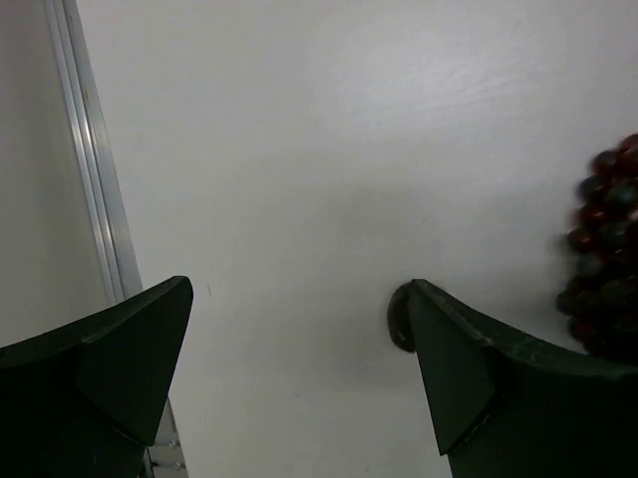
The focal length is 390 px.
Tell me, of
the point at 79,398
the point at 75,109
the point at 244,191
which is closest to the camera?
the point at 79,398

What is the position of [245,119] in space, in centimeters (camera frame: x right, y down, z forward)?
(-6.1, -11.4, 36.4)

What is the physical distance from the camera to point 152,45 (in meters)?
0.373

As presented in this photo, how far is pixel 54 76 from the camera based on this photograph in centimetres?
42.1

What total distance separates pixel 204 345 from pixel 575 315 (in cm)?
34.3

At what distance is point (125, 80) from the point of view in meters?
0.386

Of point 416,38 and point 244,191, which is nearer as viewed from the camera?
point 416,38

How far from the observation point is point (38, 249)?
406 millimetres

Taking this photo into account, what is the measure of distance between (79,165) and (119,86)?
0.348ft

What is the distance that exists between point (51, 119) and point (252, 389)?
0.369 metres

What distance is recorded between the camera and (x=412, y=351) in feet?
1.054

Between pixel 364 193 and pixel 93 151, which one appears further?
pixel 93 151

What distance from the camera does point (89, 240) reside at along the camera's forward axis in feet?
1.472

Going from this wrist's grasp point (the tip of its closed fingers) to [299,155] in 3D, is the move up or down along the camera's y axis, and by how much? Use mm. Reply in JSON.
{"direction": "up", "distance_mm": 96}

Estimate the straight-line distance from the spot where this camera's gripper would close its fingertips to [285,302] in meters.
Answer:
0.243

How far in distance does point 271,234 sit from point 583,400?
0.337m

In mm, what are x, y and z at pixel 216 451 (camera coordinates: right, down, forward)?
(-107, 237, 441)

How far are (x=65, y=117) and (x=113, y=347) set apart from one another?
43.1 cm

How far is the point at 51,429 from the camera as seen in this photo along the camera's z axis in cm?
7.4

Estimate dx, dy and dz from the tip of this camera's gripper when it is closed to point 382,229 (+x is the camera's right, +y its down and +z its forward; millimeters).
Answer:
(69, -29, 203)

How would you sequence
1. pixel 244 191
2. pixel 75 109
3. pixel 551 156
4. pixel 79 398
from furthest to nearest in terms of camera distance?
1. pixel 75 109
2. pixel 244 191
3. pixel 551 156
4. pixel 79 398

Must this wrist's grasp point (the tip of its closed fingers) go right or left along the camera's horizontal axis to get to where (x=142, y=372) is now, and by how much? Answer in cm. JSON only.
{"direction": "left", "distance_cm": 4.3}

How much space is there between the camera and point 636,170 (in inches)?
10.83

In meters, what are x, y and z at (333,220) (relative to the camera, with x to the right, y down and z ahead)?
(0.020, -0.020, 0.362)

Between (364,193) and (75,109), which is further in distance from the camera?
(75,109)

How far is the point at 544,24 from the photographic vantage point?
0.296 m

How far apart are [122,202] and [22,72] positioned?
0.547 ft
